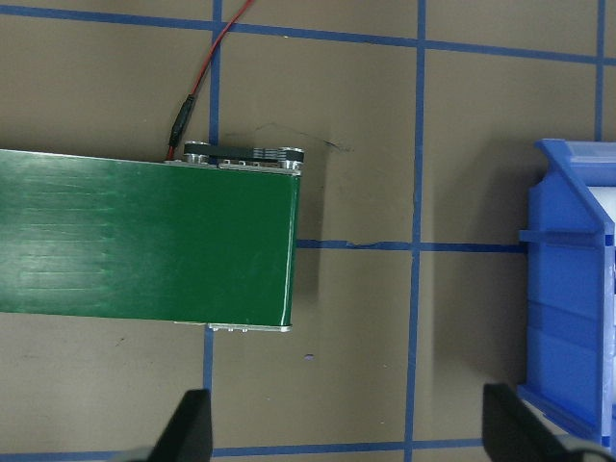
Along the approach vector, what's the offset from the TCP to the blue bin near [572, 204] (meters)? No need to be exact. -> The blue bin near [572, 204]: 0.30 m.
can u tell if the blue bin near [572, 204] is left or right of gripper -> My answer: right.
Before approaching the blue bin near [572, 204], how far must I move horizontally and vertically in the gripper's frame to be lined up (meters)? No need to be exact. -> It's 0.26 m to the right and 0.06 m up in the gripper's frame.
